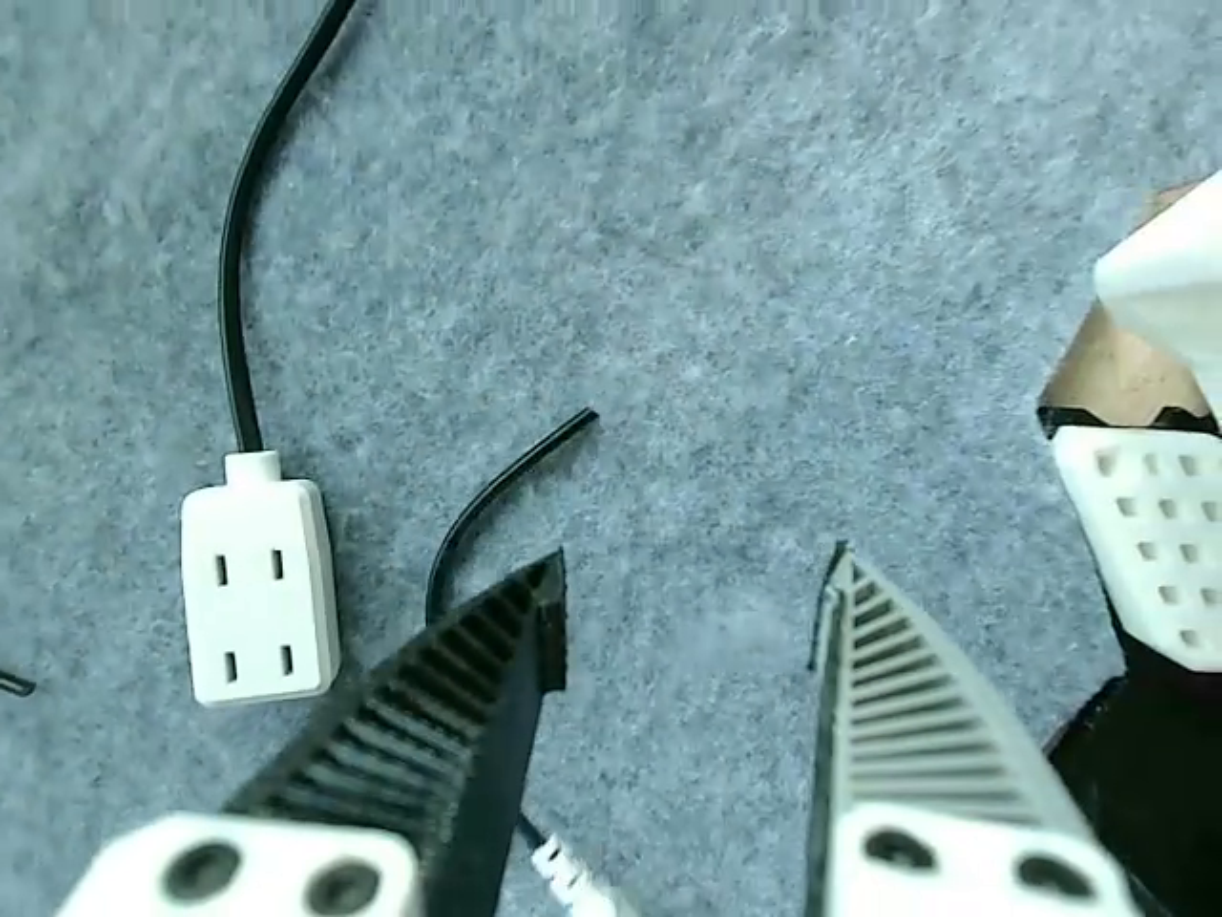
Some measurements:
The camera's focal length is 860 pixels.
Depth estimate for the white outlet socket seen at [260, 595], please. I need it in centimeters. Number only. 19.3
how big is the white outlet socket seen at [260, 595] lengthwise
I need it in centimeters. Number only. 5.6
